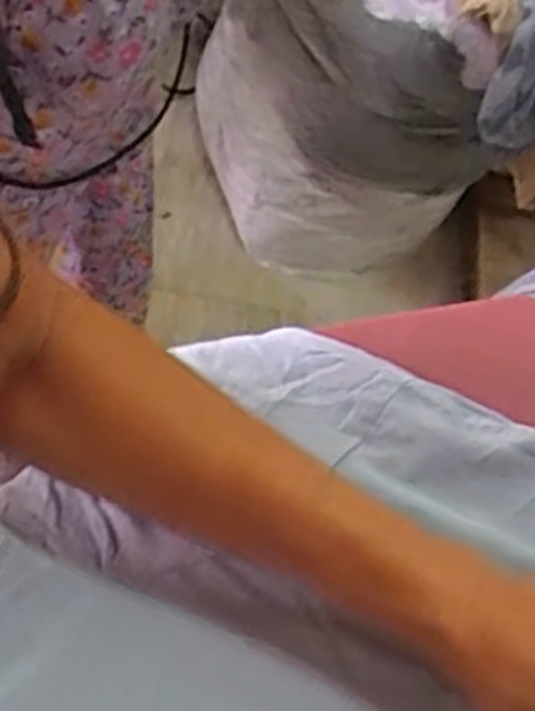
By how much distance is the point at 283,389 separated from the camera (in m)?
0.461

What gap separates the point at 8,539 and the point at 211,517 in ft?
0.316

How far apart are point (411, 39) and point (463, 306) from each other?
0.835 meters

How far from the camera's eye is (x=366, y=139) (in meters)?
1.422

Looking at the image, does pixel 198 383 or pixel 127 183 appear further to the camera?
pixel 127 183

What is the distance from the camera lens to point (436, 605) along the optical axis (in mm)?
330

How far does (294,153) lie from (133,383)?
4.001 feet

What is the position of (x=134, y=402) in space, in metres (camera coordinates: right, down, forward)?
(-0.052, 0.019, 0.348)

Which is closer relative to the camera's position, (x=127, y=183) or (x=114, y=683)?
(x=114, y=683)

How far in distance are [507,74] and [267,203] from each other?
19.81 inches

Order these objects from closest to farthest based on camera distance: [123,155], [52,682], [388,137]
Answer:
[52,682] < [123,155] < [388,137]

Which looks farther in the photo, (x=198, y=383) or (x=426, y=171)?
(x=426, y=171)

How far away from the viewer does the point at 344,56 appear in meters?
1.335

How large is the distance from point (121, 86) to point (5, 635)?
1.710ft

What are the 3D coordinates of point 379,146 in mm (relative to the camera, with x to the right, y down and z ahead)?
(170, -318, 1423)

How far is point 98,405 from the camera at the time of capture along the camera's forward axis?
0.346 m

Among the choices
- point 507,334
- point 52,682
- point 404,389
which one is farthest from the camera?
point 507,334

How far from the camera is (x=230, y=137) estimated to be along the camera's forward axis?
5.198 ft

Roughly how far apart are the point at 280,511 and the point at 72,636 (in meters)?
0.104

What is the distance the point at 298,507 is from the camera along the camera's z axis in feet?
1.132

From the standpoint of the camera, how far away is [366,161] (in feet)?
4.823

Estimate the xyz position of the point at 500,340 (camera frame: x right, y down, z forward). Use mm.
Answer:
(129, -7, 508)

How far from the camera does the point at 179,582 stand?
1.285 feet
